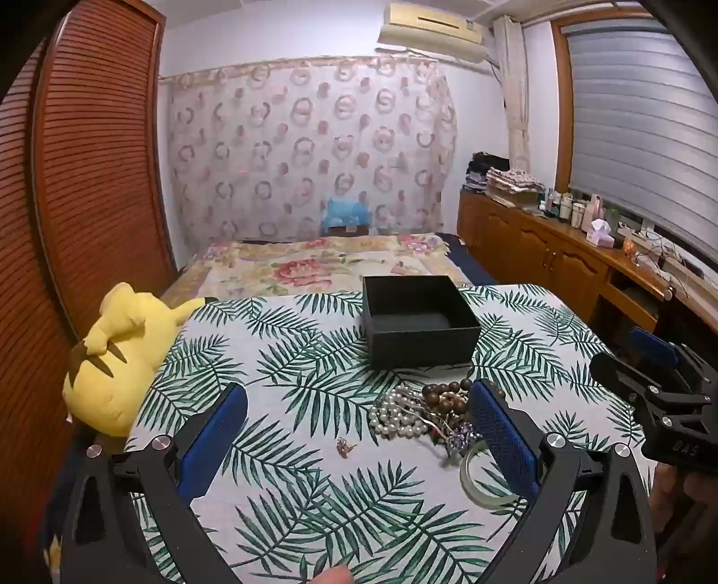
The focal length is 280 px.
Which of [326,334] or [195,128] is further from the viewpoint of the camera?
[195,128]

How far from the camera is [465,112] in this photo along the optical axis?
5.788 feet

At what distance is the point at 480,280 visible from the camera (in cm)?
116.6

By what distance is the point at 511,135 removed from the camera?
1626 mm

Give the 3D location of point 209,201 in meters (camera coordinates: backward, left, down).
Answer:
(-1.865, 1.187, -0.836)

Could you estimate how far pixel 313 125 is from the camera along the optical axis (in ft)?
5.682

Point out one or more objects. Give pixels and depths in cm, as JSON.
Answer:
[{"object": "leaf-print tablecloth", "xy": [314, 360], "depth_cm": 33.3}]

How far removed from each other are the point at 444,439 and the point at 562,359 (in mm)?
237

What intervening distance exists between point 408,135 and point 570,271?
153.1 centimetres

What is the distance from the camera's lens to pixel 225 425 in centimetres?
8.5

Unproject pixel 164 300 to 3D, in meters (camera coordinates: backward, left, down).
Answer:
(-0.859, 0.733, -0.020)

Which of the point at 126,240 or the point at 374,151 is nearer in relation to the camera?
the point at 126,240

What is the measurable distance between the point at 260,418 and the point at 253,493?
0.085 m

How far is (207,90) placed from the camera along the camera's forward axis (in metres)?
1.393

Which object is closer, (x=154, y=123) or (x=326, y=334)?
(x=326, y=334)

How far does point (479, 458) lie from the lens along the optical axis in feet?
0.702

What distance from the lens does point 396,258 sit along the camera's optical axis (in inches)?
53.09

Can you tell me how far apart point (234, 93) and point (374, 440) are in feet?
7.605
